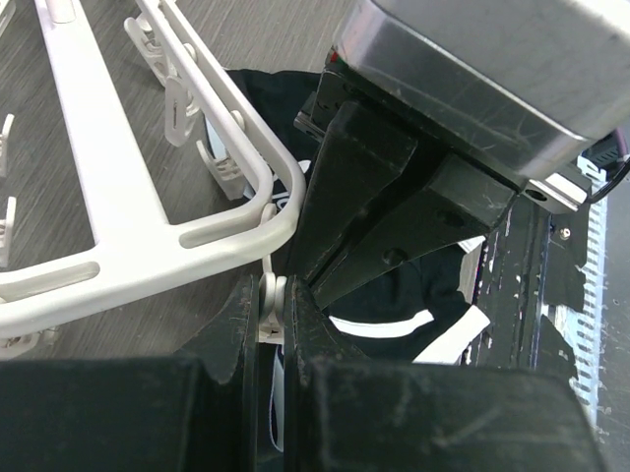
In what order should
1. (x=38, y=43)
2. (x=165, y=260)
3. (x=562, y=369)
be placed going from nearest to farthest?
(x=165, y=260), (x=38, y=43), (x=562, y=369)

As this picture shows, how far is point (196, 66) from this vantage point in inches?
7.50

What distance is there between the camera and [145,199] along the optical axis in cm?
14.7

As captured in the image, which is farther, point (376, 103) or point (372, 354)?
point (372, 354)

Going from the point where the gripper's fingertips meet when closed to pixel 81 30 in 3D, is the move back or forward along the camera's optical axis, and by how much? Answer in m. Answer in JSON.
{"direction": "forward", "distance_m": 0.045}

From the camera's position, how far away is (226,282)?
11.59 inches

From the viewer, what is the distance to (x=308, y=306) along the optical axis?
113 mm

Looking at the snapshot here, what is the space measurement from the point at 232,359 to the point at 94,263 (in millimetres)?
76

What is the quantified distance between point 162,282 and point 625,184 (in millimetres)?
513

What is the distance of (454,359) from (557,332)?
11.4 centimetres

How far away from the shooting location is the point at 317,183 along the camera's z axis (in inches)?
5.37

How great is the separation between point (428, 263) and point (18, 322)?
0.292 metres

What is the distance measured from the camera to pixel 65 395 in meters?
0.031

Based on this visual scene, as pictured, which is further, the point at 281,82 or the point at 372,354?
the point at 281,82

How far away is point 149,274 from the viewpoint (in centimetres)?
12.8

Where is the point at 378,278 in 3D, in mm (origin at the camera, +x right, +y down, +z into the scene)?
(47, 32, 325)

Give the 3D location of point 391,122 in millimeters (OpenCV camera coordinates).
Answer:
(19, -29, 112)

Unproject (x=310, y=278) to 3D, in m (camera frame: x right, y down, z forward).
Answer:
(-0.002, 0.017, 0.169)

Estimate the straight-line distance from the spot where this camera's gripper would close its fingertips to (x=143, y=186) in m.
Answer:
0.059

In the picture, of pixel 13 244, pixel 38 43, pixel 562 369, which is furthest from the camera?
pixel 562 369

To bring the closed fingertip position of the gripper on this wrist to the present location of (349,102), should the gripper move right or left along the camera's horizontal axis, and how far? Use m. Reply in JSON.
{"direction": "right", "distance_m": 0.026}

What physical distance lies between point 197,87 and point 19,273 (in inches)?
4.03

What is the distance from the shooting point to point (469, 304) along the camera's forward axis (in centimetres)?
34.6

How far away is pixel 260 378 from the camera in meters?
0.084

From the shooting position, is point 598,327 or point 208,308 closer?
point 208,308

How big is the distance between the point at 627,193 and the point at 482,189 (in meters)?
0.458

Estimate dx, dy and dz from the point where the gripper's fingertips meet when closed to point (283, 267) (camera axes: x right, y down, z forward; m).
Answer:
(0.004, -0.006, 0.025)
